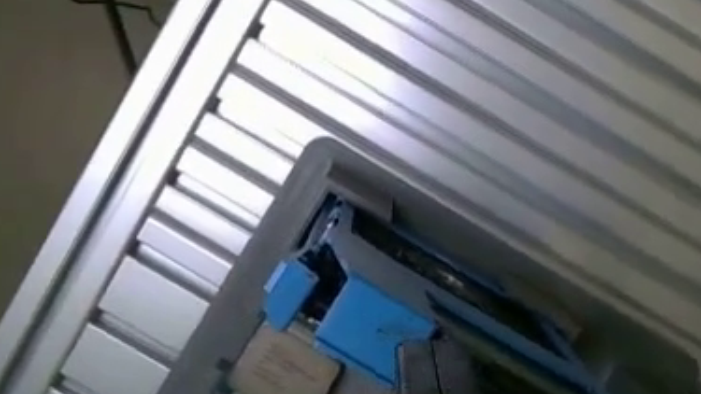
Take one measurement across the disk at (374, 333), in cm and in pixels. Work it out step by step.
Real span ≈ 2.0 cm
Edge pixels: (354, 367), (394, 300)
Apparent span = √((394 − 354)² + (367 − 300)²) = 78 px
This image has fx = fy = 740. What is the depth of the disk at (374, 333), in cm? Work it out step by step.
Depth = focal length × real span ÷ apparent span = 740 × 2.0 ÷ 78 = 19.0 cm
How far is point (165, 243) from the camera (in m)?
0.35
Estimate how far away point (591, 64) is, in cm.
34.2
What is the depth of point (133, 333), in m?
0.36
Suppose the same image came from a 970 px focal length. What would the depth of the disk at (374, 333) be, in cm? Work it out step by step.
Depth = focal length × real span ÷ apparent span = 970 × 2.0 ÷ 78 = 24.9 cm
